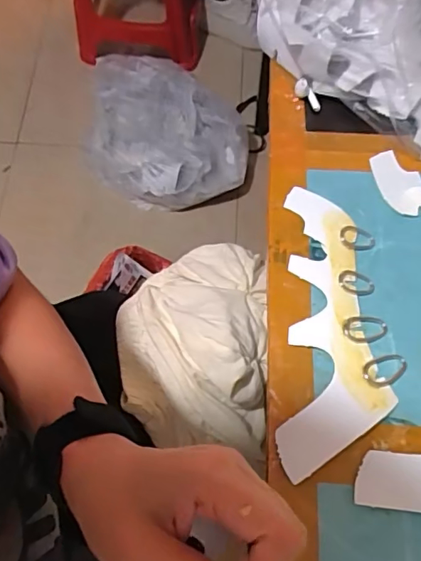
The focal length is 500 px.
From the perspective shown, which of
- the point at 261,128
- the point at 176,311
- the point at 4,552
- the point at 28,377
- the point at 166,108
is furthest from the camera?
the point at 261,128

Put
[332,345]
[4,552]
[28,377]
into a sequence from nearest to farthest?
[4,552], [28,377], [332,345]

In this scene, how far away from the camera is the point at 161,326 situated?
495 millimetres

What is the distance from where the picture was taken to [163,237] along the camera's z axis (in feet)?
4.623

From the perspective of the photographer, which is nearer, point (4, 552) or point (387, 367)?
point (4, 552)

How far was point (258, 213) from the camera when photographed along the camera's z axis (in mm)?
1390

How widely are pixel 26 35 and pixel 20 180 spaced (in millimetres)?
484

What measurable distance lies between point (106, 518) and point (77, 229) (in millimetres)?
1253

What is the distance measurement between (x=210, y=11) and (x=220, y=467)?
1.489 metres

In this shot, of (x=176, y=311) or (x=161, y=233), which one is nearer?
(x=176, y=311)

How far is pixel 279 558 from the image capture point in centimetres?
19.5

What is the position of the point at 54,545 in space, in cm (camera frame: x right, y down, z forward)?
(-11.4, 19.4, 35.9)

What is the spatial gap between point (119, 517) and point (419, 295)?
11.17 inches

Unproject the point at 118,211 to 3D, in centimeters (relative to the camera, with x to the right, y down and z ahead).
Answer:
(-25.0, -18.6, 139.2)

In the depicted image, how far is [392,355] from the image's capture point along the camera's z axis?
36.2cm

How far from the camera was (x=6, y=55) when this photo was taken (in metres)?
1.512

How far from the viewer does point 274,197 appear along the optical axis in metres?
0.425

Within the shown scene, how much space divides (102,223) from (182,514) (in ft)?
4.089

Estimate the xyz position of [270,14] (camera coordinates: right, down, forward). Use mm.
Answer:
(56, -243, 469)

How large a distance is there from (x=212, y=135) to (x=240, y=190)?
152mm

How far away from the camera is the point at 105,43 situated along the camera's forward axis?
53.29 inches

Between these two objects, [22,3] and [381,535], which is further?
[22,3]

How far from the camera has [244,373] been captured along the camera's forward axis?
18.23 inches
